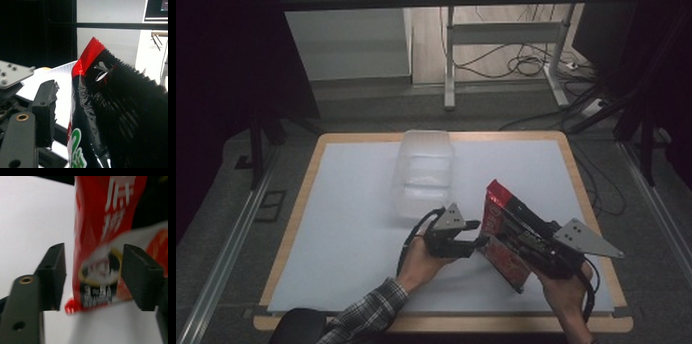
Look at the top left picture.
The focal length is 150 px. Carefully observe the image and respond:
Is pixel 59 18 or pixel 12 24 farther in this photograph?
pixel 59 18

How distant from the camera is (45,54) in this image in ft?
5.119

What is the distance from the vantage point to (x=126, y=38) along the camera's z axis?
174.1cm

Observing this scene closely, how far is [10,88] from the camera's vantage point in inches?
6.54

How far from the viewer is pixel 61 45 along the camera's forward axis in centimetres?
168.3

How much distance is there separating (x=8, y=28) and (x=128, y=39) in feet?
4.043

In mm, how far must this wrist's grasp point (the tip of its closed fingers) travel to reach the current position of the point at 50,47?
1583

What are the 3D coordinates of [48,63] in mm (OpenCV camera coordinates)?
(-383, -223, 1610)

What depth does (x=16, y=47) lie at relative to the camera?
1.346 metres

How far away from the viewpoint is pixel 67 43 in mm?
1721

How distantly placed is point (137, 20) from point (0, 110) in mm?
1594

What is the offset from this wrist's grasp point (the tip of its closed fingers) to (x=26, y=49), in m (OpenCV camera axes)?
(-0.566, -0.350, 1.334)

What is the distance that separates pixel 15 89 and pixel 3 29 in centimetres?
126.9

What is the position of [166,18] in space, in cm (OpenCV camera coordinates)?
(72.2, -57.7, 142.8)

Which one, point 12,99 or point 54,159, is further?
point 12,99

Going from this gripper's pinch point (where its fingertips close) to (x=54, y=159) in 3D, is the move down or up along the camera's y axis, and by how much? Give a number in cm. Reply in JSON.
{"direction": "down", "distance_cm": 7.8}

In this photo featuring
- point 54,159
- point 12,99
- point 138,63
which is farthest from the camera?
point 138,63

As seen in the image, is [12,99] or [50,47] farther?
[50,47]

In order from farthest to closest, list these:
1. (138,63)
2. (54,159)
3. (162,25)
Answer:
(138,63), (162,25), (54,159)

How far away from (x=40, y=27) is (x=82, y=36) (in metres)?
0.637

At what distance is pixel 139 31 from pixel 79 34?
28.18 inches

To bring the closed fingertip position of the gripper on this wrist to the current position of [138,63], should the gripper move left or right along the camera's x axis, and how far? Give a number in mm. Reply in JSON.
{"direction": "right", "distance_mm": 634}

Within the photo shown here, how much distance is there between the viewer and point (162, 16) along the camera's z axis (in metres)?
1.439

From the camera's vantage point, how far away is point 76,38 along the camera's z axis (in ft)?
5.908

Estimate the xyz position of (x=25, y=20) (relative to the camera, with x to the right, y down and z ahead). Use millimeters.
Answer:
(-543, -590, 1354)

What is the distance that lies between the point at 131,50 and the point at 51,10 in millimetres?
961

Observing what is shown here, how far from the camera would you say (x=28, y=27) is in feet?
4.600
